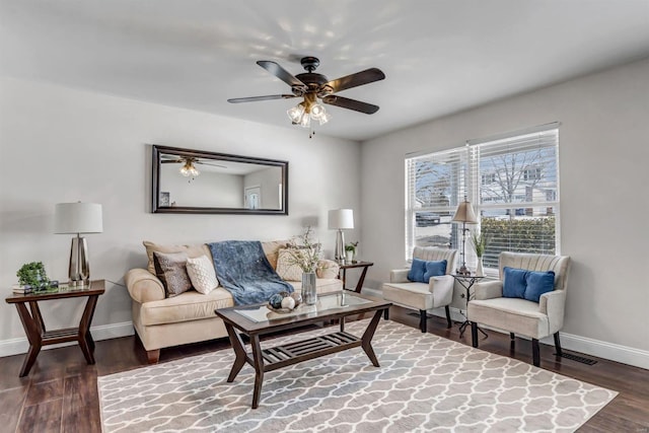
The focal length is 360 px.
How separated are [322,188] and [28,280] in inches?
143

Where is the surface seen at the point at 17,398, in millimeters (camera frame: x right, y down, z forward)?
(-2116, 1252, 2484)

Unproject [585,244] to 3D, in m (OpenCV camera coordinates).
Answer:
(2.40, 0.26, 3.31)

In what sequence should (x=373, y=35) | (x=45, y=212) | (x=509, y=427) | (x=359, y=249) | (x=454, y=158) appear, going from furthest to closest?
1. (x=359, y=249)
2. (x=454, y=158)
3. (x=45, y=212)
4. (x=373, y=35)
5. (x=509, y=427)

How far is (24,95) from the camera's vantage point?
3.42m

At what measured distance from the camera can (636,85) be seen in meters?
3.02

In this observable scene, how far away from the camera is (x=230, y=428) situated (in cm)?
211

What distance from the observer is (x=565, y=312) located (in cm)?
341

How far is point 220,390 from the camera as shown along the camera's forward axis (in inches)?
101

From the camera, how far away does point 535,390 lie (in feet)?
8.36

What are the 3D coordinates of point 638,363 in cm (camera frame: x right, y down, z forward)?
(258, 121, 296)

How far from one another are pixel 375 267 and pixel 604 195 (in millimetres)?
3123

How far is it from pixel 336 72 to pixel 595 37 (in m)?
1.97

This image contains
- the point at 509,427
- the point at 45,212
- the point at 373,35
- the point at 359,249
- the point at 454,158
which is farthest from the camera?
the point at 359,249

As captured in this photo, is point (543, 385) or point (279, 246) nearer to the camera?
point (543, 385)

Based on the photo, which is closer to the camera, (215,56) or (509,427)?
(509,427)

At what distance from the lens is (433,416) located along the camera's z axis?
2.23 m

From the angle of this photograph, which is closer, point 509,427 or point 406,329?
point 509,427

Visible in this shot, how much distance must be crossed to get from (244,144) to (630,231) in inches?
163

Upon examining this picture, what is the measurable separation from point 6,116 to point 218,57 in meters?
2.16

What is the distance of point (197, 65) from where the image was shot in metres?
3.08

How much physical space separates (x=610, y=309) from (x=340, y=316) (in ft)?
7.87

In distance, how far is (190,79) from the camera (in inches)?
133
